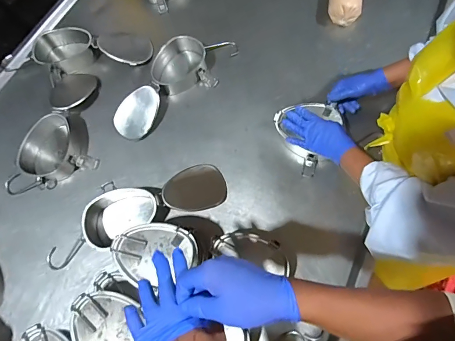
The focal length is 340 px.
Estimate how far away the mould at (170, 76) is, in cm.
93.5
